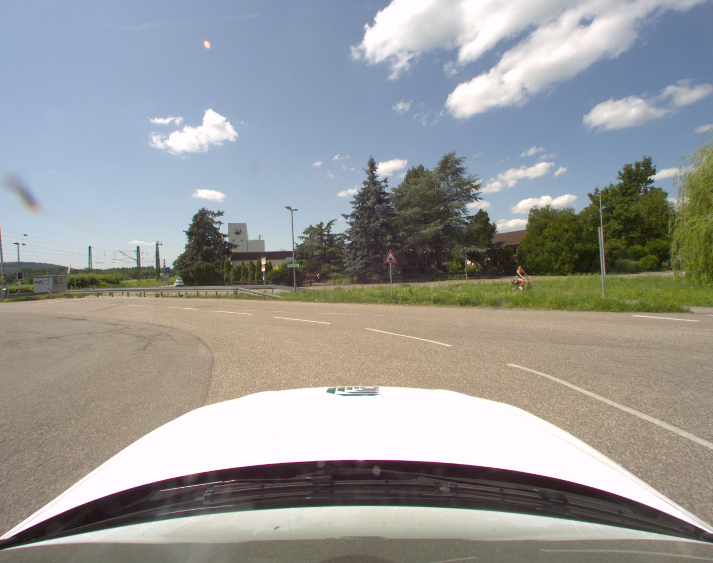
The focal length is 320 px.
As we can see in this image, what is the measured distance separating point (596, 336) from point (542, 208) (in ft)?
134

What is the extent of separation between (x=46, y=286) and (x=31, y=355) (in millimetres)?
34037

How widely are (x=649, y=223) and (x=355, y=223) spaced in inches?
1521

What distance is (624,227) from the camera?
4391cm

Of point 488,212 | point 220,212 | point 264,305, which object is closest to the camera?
point 264,305

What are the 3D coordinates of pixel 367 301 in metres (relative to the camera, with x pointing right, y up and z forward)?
(0.54, -1.02, 17.53)

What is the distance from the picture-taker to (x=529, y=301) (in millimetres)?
13852

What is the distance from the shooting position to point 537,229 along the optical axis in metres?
41.3

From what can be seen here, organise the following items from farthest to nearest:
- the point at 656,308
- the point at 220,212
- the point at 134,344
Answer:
the point at 220,212
the point at 656,308
the point at 134,344

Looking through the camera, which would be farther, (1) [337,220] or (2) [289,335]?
(1) [337,220]

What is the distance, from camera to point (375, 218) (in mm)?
35983

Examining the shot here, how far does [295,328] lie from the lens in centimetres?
921

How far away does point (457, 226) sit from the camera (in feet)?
147

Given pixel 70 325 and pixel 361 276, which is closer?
pixel 70 325

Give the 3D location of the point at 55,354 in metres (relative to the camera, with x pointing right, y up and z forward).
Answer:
(-6.50, -1.53, 6.84)

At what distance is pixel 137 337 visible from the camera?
864 cm

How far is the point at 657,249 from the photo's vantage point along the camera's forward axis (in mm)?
42231

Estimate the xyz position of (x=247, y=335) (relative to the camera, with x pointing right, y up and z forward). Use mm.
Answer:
(-2771, -1330, 8167)

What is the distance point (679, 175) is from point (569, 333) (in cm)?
2085

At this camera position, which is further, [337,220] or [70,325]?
[337,220]

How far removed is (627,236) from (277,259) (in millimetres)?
47259

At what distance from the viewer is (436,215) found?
44585 millimetres

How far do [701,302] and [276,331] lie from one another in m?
16.3
